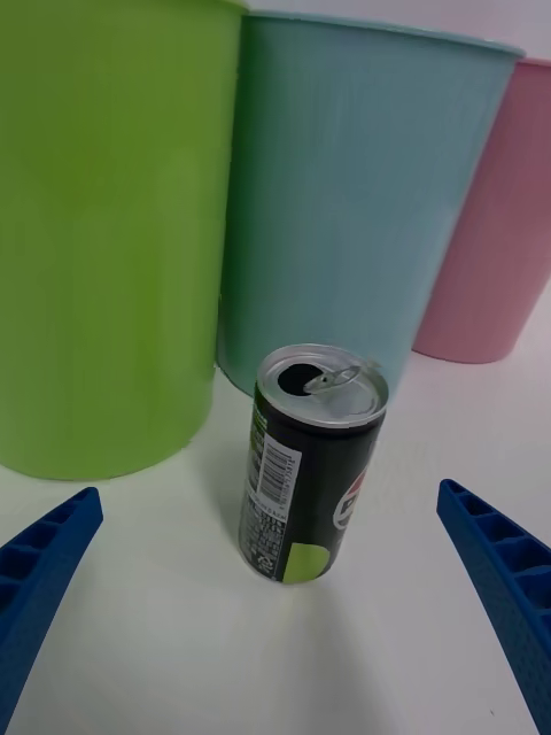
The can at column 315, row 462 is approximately 0.047m in width.
